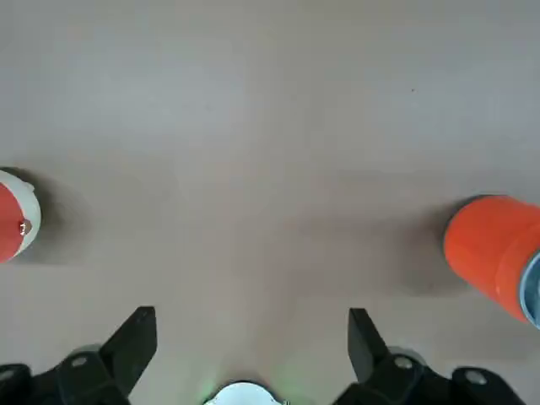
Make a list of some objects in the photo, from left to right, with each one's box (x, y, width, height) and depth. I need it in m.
red and white object: [0, 170, 41, 92], 0.567 m
orange cup: [444, 196, 96, 132], 0.524 m

